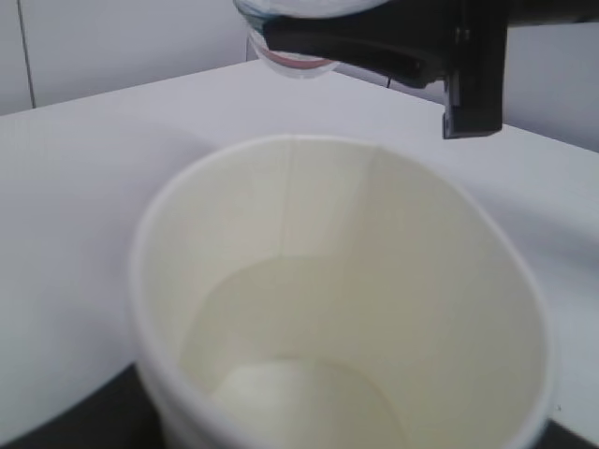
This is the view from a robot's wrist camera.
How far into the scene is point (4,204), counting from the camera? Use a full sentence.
Point (4,204) lies at roughly 27.0 cm from the camera.
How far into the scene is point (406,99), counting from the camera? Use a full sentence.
Point (406,99) lies at roughly 60.7 cm from the camera.
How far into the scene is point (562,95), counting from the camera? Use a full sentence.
Point (562,95) lies at roughly 56.0 cm from the camera.
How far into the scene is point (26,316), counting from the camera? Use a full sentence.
Point (26,316) lies at roughly 20.4 cm from the camera.
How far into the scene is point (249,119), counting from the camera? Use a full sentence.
Point (249,119) lies at roughly 45.1 cm from the camera.
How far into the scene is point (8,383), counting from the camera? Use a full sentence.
Point (8,383) lies at roughly 17.6 cm from the camera.
